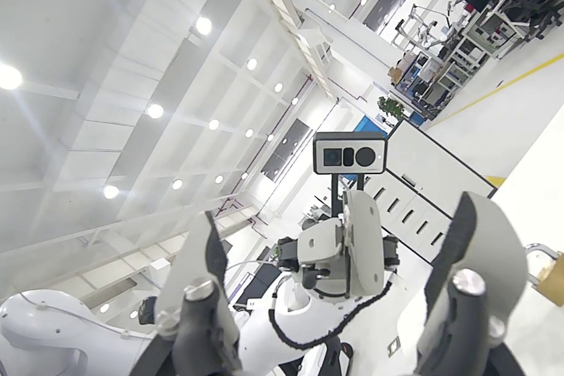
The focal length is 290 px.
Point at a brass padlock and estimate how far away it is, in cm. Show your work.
Position in the image: (561, 278)
Edges: (536, 290), (562, 253)
Apparent size = √((562 - 536)² + (290 - 253)²) = 45 px
True size ≈ 4.4 cm
Depth = focal length · true size / apparent size = 290 · 4.4 / 45 = 28.4 cm
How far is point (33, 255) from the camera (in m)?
3.730
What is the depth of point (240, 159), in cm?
690.5
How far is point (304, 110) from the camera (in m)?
7.218
